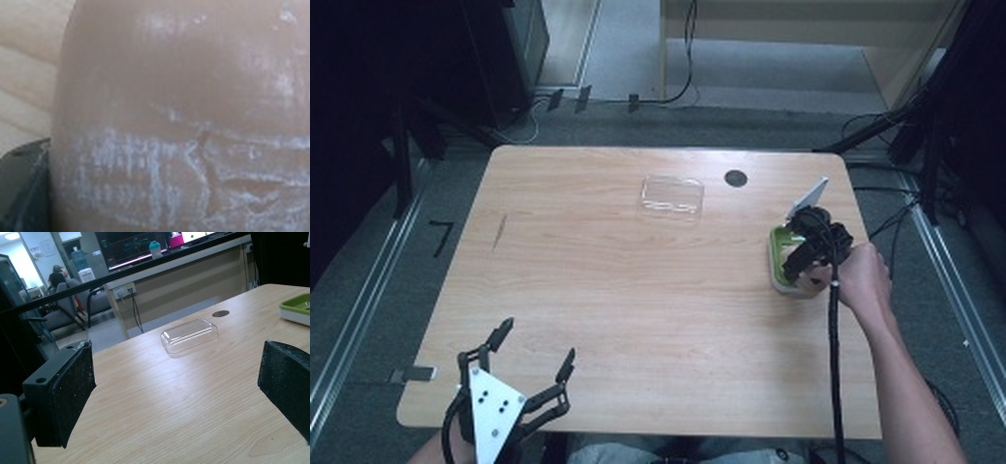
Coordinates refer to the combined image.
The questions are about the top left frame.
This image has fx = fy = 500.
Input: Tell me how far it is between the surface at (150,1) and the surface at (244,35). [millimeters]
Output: 13mm
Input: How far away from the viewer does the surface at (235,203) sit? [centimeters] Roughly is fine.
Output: 7cm
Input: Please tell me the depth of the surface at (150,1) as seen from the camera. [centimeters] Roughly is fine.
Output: 6cm
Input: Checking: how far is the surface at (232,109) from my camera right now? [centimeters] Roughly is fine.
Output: 6cm
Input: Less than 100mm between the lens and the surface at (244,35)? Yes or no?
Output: yes
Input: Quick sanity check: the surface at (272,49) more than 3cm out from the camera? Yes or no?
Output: yes
